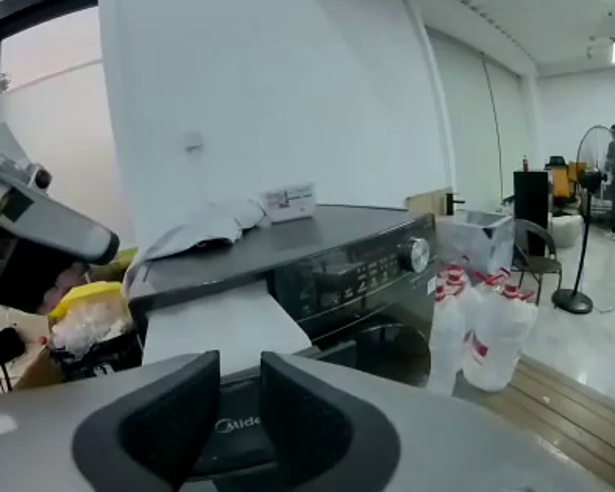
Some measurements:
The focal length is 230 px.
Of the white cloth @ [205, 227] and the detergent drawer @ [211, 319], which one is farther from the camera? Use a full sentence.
As for the detergent drawer @ [211, 319] and the white cloth @ [205, 227], the farther away is the white cloth.
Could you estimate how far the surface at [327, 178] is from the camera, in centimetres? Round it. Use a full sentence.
From the viewpoint of this photo, the surface at [327, 178] is 136 cm away.
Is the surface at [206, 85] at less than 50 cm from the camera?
no
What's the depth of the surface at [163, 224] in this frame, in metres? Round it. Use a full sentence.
The surface at [163, 224] appears at a camera distance of 0.98 m.
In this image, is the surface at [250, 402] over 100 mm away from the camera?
yes
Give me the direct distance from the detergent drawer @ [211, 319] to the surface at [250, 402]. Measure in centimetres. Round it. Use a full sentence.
The 3D distance between the detergent drawer @ [211, 319] and the surface at [250, 402] comes to 13 cm.
